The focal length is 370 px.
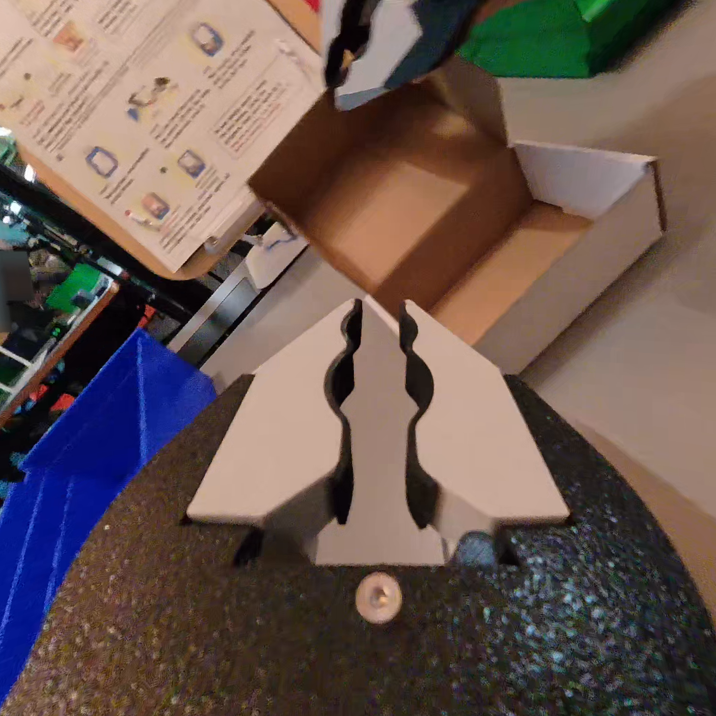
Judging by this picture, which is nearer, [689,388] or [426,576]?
[426,576]

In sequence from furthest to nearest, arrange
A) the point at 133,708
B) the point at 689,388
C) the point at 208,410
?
1. the point at 689,388
2. the point at 208,410
3. the point at 133,708

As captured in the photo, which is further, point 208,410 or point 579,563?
point 208,410

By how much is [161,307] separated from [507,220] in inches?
68.21

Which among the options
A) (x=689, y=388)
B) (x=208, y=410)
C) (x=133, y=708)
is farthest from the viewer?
(x=689, y=388)

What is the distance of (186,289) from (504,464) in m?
0.926

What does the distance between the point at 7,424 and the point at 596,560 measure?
2362 mm

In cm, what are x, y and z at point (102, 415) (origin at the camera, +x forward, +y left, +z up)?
(46.9, 30.2, -6.7)

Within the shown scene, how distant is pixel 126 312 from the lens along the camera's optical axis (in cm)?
187.1

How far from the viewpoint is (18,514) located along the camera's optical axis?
409 millimetres

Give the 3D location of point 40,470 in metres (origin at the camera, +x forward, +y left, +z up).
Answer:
(0.463, 0.366, -0.128)

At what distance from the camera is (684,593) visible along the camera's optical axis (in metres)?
0.053

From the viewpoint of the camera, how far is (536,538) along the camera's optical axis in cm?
6.1

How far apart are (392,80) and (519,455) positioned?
21.4 centimetres

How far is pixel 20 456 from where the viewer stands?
358.2cm

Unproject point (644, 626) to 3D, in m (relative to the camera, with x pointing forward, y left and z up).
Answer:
(0.050, -0.039, -0.036)

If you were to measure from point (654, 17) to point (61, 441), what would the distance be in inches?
28.83

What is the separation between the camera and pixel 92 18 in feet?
1.278

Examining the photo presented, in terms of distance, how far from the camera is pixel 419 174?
0.271m

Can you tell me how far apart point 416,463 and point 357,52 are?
0.270 m

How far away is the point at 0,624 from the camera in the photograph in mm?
322

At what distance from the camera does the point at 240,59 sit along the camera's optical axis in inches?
15.85

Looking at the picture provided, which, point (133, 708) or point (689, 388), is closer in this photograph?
point (133, 708)
